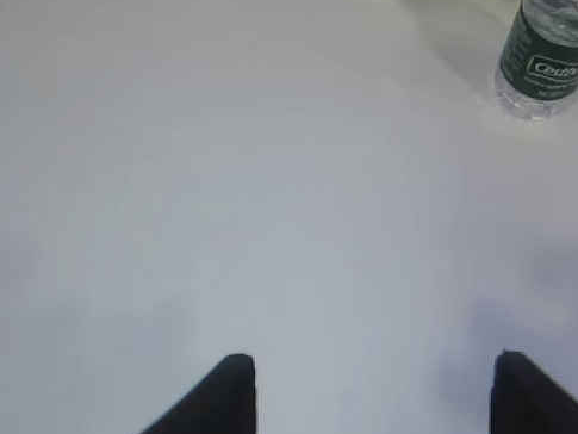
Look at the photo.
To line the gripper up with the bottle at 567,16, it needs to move 11.3 cm right.
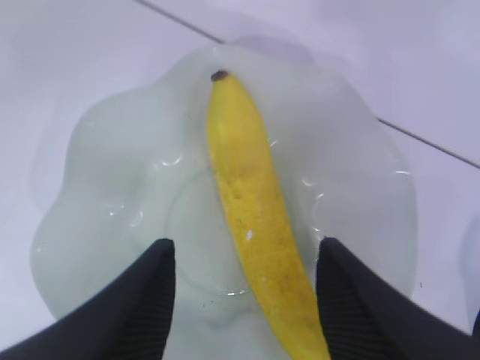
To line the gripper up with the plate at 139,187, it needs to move 6.7 cm left.
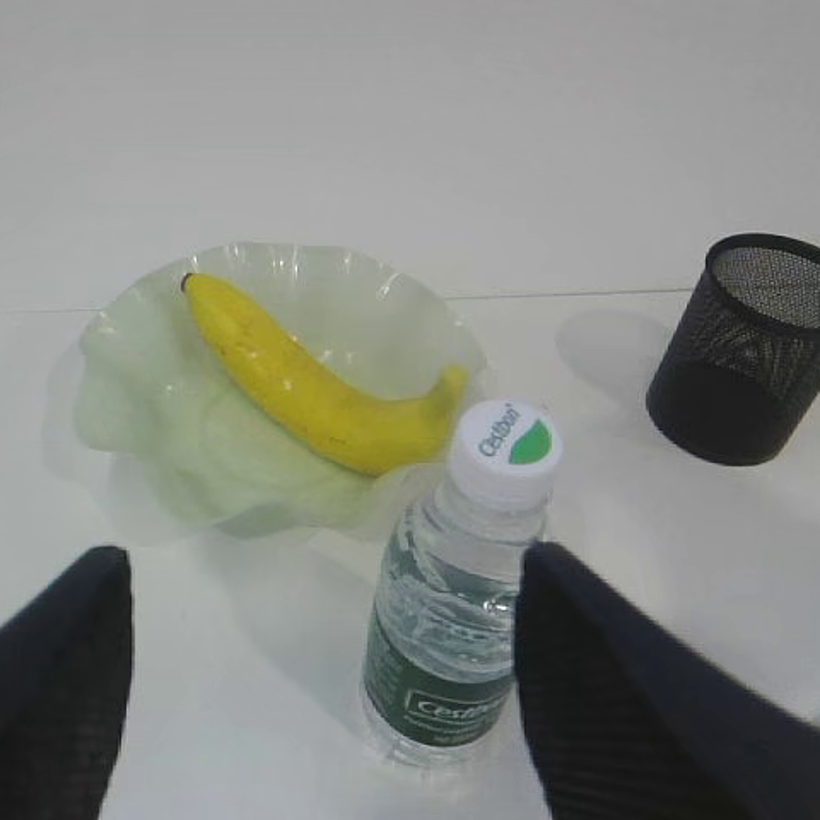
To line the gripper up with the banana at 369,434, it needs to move 2.7 cm right.
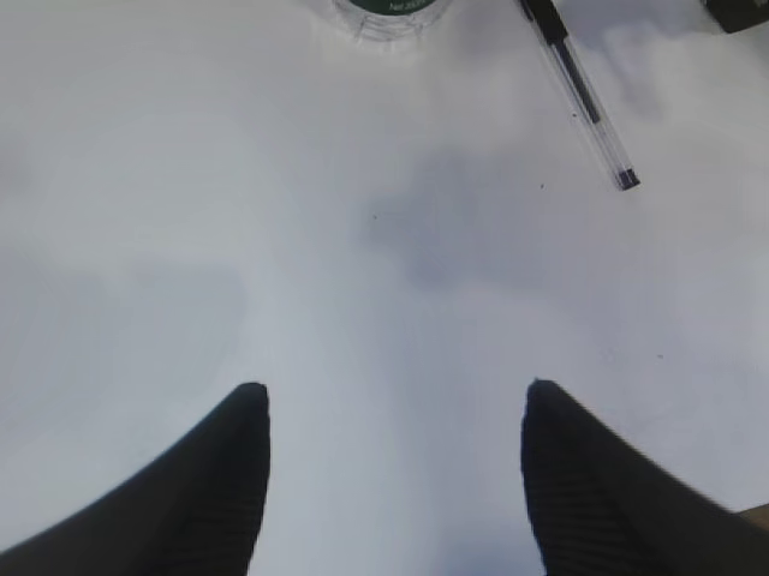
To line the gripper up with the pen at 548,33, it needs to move 7.8 cm right.
